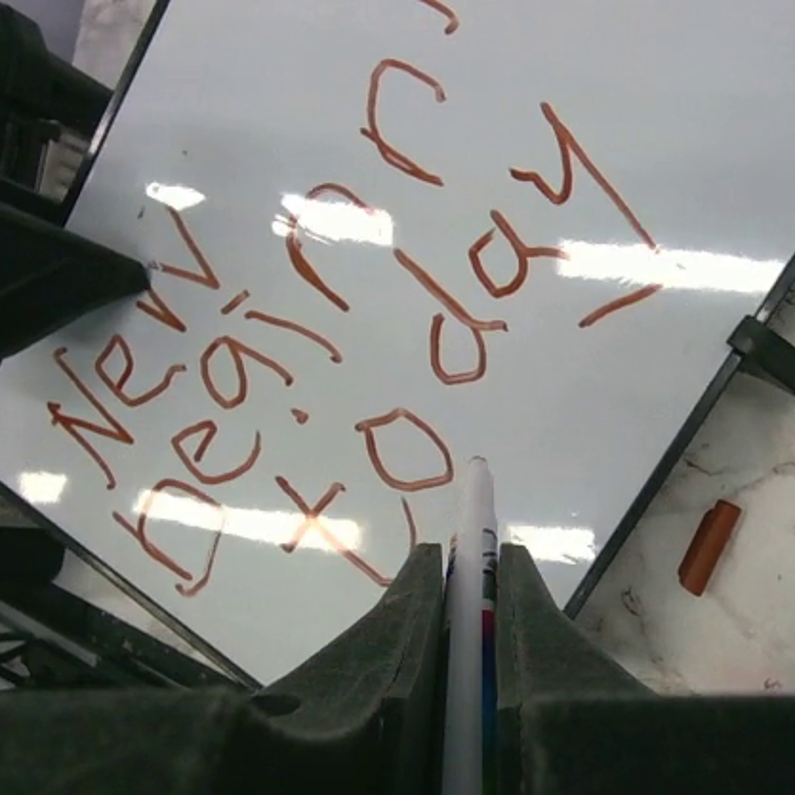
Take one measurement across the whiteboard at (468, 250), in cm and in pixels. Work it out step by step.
Actual span ~ 26.6 cm
Edges: (153, 39), (695, 402)
Span in the image = sqrt((695 - 153)**2 + (402 - 39)**2) = 652 px
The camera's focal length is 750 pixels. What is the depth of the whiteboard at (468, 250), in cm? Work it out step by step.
Depth = focal length * actual span / span in the image = 750 * 26.6 / 652 = 30.6 cm
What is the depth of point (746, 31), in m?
0.252
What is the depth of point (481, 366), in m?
0.290
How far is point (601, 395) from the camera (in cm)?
28.9
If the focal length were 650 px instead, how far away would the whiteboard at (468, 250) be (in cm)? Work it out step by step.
Depth = focal length * actual span / span in the image = 650 * 26.6 / 652 = 26.5 cm
